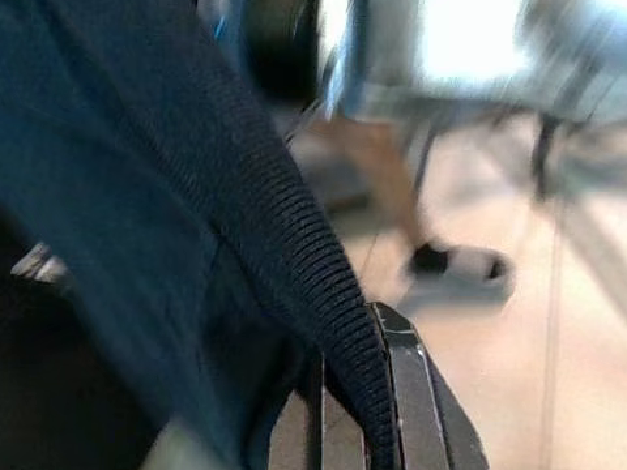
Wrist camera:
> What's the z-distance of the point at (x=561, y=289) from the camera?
I'd say 849 millimetres.
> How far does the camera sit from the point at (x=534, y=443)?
Looks like 737 millimetres.
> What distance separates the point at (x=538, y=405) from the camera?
Roughly 765 millimetres from the viewpoint.
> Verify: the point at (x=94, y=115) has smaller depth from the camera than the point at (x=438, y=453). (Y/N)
N.
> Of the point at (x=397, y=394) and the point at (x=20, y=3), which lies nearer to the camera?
The closer one is the point at (x=397, y=394).
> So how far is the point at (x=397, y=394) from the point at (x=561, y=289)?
Approximately 874 millimetres.
